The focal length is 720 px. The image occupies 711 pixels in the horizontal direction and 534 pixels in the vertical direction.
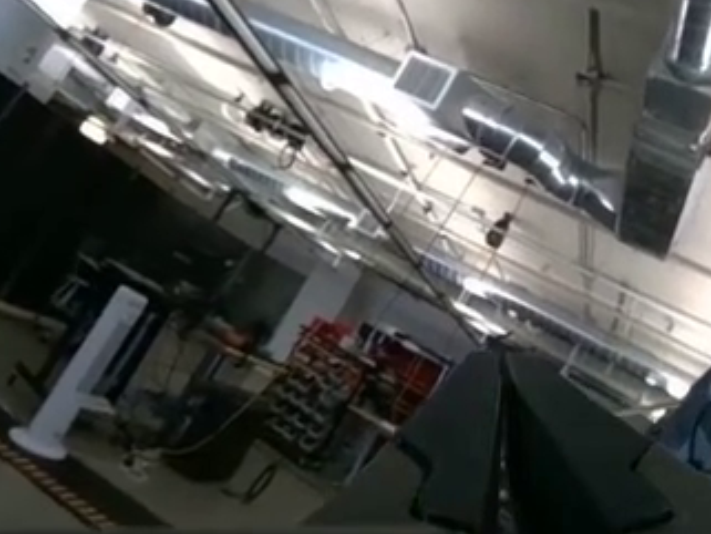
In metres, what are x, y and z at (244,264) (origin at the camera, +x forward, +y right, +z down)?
(5.065, -0.745, -0.016)

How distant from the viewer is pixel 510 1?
3005 millimetres

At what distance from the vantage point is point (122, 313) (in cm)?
387.3

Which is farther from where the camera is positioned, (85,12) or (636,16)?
(85,12)

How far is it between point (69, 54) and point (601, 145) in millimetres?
3658

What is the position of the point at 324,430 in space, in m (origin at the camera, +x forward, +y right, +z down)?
(4.850, -0.192, 1.092)

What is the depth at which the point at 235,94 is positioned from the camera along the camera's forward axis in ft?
17.066

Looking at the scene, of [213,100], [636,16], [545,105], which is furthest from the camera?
[213,100]

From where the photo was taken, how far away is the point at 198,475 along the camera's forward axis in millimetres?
4477

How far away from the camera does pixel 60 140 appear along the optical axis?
5.021m

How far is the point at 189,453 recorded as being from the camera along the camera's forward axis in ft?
14.817

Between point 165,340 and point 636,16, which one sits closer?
point 636,16

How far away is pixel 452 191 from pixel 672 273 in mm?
1598

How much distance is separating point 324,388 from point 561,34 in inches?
111.70

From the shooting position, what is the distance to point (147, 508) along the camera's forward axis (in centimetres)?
367.0

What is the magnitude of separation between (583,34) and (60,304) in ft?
12.277

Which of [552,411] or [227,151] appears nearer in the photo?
[552,411]

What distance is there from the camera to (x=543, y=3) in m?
2.895

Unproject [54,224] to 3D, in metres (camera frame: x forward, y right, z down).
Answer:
(4.964, -1.966, -0.279)

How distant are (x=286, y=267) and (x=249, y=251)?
291 mm

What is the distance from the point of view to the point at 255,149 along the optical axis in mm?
5255

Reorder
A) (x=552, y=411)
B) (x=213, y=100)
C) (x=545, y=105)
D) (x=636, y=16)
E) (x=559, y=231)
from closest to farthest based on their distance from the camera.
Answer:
(x=552, y=411), (x=636, y=16), (x=545, y=105), (x=559, y=231), (x=213, y=100)

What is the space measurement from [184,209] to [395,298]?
5.299ft
